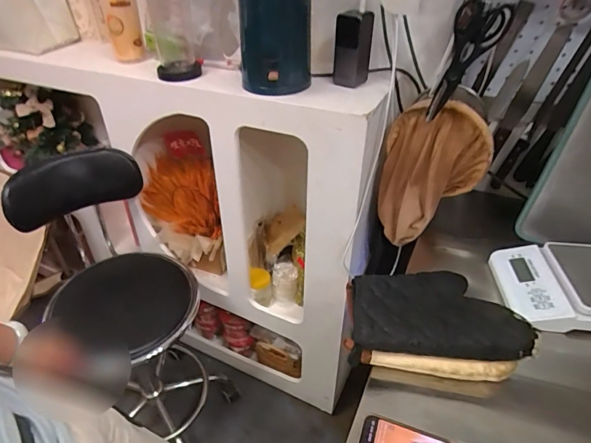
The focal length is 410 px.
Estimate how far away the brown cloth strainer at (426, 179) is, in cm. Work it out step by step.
Opposite edges: (415, 103), (414, 241)
Physical size ≈ 25.9 cm
Size in the image = √((415 - 414)² + (241 - 103)²) = 138 px
Distance = focal length × physical size / size in the image = 410 × 25.9 / 138 = 76.9 cm
